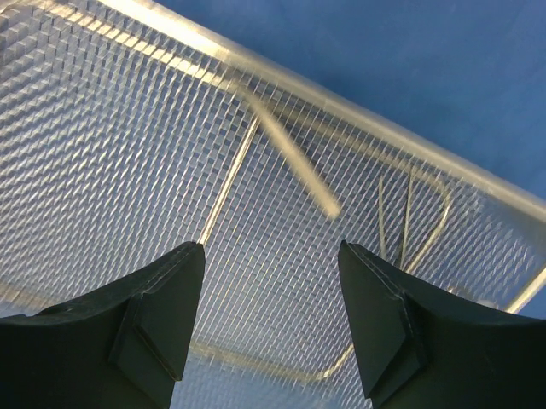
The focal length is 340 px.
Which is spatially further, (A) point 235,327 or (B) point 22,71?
(A) point 235,327

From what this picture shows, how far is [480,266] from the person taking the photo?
10.17 inches

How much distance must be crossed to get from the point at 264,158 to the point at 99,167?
4.09 inches

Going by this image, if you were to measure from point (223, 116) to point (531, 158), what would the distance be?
0.209m

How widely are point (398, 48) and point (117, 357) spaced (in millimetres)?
202

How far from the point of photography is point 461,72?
0.200 m

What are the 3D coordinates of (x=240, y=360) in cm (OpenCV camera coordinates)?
(-2.7, 13.7, 29.0)

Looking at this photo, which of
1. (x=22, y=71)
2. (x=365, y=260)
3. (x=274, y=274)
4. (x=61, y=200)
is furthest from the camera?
(x=274, y=274)

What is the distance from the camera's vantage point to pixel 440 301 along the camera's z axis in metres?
0.079

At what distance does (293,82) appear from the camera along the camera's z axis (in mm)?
193

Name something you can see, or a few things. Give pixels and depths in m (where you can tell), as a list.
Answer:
- mesh [129,152]
- blurred steel instrument [290,161]: 0.215 m

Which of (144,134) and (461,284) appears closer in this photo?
(144,134)

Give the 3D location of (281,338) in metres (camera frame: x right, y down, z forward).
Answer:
(0.008, 0.114, 0.282)

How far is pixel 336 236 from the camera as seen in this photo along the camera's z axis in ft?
0.793

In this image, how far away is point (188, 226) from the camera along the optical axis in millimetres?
232

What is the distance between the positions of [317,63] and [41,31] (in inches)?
5.92

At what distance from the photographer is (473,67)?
0.655 ft

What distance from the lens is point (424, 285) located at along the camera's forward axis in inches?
3.62
